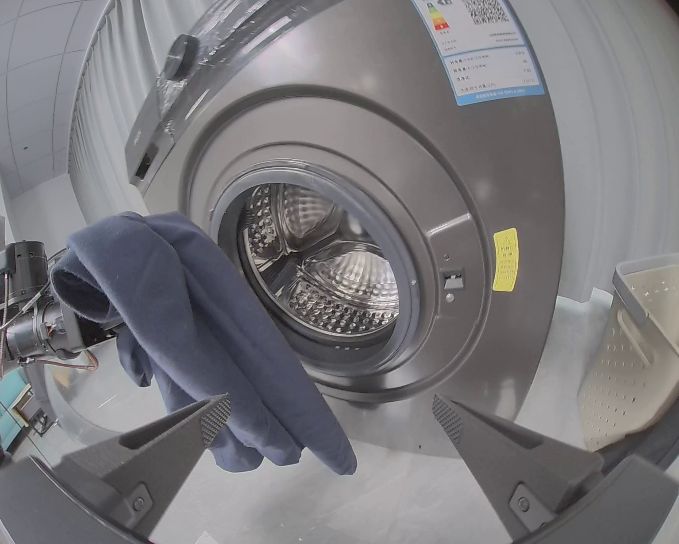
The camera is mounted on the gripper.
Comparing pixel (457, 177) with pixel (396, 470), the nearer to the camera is pixel (457, 177).
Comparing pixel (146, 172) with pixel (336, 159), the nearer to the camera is pixel (336, 159).
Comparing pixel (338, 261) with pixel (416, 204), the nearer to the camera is pixel (416, 204).
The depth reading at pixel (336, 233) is 22.0 in.
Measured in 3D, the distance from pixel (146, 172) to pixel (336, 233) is 17.2 in.
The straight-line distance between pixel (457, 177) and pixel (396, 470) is 22.6 in.
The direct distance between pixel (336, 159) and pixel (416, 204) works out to 3.2 in.
